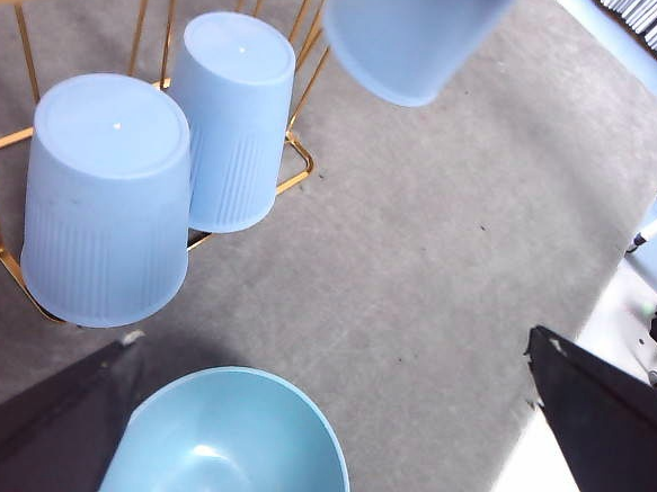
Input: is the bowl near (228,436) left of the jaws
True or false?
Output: True
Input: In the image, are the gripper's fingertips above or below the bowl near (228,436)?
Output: Above
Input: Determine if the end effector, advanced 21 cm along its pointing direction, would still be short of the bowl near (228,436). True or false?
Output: False
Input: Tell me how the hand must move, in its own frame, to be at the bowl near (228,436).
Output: Left 6.2 cm, down 14.2 cm, forward 12.3 cm
